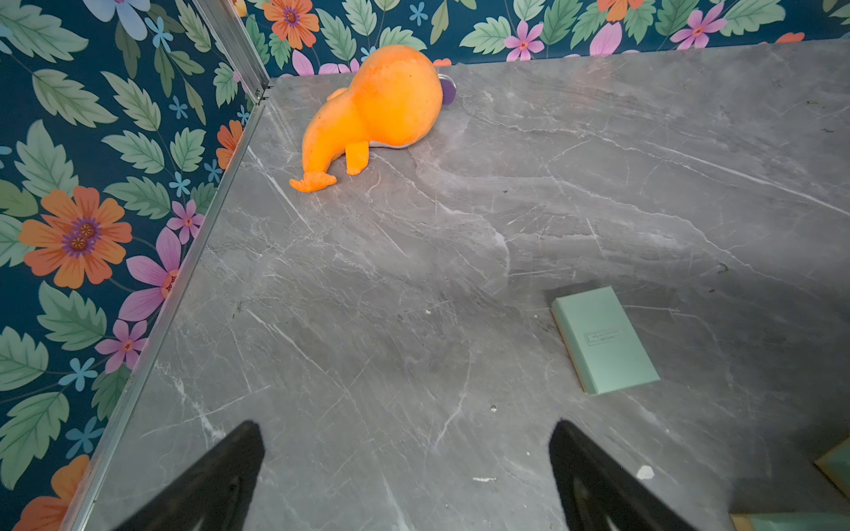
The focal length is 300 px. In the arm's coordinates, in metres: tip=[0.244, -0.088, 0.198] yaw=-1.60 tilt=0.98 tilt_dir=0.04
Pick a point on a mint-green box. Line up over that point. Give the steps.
Mint-green box: pixel (612, 362)
Going straight down, the gripper lands at: (433, 442)
Offset right in the image ≈ 0.155 m
Offset up in the image ≈ 0.056 m
Image right, in the arm's axes = (cos(yaw), sin(yaw)) = (cos(-1.60), sin(-1.60)) = (-0.029, -1.000)
Image up, in the arm's axes = (-sin(yaw), cos(yaw)) = (1.000, -0.029)
Move = offset right × image right + offset up × image up = 0.155 × (-0.029, -1.000) + 0.056 × (1.000, -0.029) = (0.052, -0.157) m
Goal = tip + move = (0.244, -0.088) + (0.052, -0.157) = (0.296, -0.245) m
Distance to move = √(0.052² + (-0.157)²) = 0.165 m
Lined up already (within 0.02 m)? 0.165 ≥ 0.02, so no
